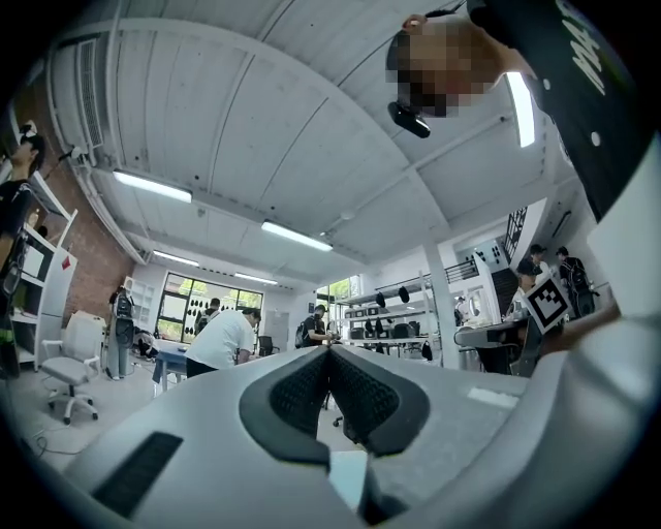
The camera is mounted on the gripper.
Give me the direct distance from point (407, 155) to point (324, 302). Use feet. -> 18.3
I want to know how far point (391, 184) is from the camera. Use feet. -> 5.8
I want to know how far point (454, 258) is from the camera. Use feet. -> 23.4
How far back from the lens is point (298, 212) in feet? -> 7.9
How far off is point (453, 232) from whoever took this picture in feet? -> 7.8
